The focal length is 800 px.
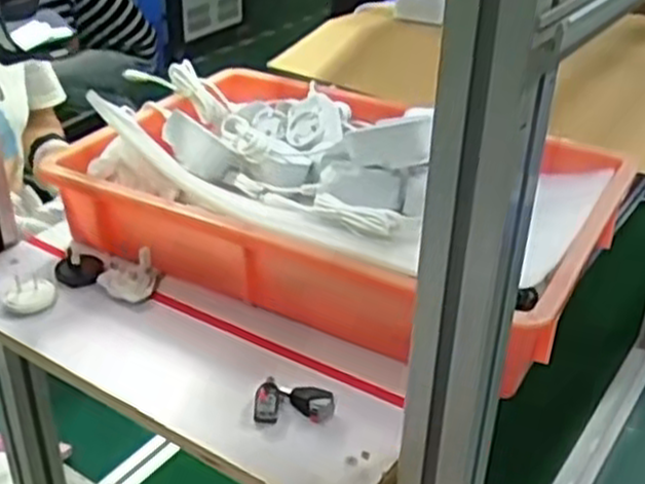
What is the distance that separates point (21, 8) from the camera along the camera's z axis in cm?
89.4

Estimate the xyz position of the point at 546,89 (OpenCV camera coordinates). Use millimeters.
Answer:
(98, -67, 355)

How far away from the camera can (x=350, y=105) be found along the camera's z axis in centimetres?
79.8

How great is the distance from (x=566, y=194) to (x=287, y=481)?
1.265 feet

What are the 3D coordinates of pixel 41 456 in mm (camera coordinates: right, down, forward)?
(-286, 219, 806)

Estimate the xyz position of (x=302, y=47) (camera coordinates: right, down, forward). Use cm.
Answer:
(-2.5, -24.5, 101.1)

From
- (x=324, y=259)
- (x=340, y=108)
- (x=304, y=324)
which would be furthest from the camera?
(x=340, y=108)

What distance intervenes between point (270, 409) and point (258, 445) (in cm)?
2.6

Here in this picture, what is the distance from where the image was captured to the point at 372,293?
54.4 cm

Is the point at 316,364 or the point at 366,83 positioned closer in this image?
the point at 316,364

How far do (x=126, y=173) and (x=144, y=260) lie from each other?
0.277 feet

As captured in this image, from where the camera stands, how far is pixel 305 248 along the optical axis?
0.549 m

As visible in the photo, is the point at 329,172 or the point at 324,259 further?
the point at 329,172

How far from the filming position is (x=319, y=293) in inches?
22.44

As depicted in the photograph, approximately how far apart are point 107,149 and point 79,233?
78 millimetres

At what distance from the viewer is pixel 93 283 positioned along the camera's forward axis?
25.06 inches

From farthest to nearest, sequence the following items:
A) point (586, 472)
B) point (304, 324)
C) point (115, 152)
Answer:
point (586, 472) > point (115, 152) > point (304, 324)

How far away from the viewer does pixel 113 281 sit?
630mm

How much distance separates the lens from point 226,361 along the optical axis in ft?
1.853

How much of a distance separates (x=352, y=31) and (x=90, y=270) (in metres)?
0.479

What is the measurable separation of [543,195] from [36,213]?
63.1 cm

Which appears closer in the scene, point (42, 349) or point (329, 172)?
point (42, 349)

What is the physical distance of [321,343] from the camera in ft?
1.928
